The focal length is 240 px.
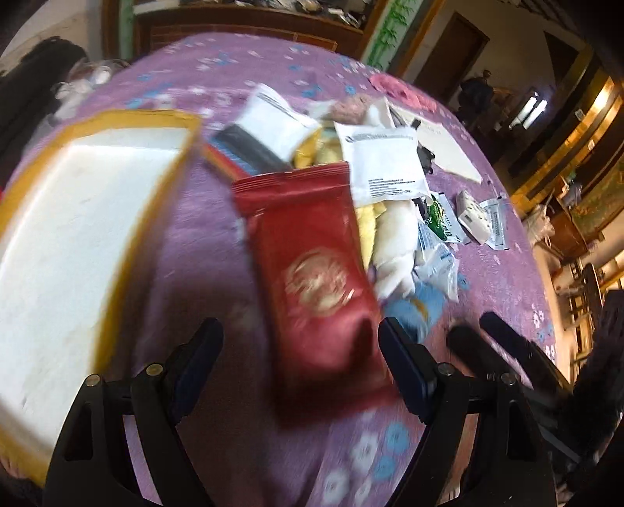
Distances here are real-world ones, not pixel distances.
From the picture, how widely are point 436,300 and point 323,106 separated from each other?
25.3 centimetres

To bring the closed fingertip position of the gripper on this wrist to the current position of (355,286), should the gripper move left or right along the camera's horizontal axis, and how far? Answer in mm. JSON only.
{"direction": "right", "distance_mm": 33}

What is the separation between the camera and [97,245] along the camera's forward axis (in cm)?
13.4

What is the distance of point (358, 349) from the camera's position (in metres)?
0.128

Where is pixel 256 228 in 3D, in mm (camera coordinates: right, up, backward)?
(-29, 18, -157)

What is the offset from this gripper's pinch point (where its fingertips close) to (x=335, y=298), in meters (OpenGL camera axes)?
(0.021, 0.011, -0.006)

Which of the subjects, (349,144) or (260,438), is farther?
(349,144)

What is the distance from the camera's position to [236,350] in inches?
5.33

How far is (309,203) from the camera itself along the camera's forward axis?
162 mm

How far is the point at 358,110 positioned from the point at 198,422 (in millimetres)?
284

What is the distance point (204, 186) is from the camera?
0.187 metres

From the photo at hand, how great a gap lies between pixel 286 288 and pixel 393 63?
4.744 ft

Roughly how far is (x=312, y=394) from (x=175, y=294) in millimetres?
107

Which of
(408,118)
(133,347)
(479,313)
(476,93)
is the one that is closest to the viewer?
(133,347)

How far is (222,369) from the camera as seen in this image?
12.8cm

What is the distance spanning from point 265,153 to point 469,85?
329.1 centimetres

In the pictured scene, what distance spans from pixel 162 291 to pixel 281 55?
21.55 inches

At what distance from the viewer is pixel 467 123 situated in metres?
2.247

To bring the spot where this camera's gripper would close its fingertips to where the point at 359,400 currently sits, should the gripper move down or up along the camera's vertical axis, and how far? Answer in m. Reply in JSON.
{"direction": "down", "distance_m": 0.053}

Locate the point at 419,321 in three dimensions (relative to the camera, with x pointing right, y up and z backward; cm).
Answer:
(8.3, -4.5, -14.9)

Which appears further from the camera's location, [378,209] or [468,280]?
[468,280]

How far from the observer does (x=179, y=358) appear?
7.5 cm

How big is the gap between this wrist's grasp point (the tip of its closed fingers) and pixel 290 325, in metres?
0.007

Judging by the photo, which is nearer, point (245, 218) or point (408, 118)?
point (245, 218)

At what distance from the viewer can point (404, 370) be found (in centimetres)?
8.0

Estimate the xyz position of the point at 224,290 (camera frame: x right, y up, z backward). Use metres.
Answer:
(-0.050, -0.023, -0.152)

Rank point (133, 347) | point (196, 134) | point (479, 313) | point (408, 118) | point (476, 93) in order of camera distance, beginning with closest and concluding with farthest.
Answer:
point (133, 347) < point (196, 134) < point (479, 313) < point (408, 118) < point (476, 93)
